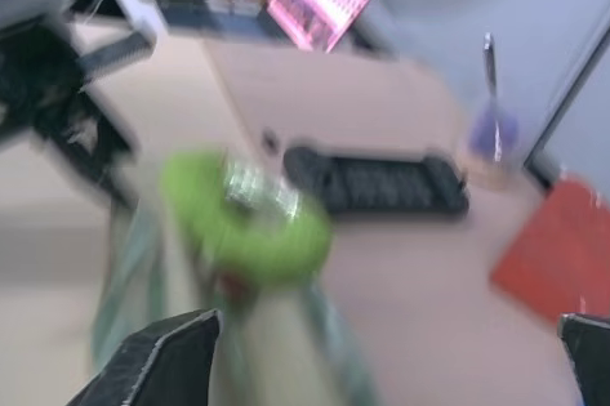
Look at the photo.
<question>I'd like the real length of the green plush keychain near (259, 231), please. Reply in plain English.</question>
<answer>A ruler laid along the green plush keychain near (259, 231) would read about 8.0 cm.</answer>
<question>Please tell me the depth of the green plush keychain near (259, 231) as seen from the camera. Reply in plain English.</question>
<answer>Measured from the camera, the green plush keychain near (259, 231) is 21.4 cm away.</answer>
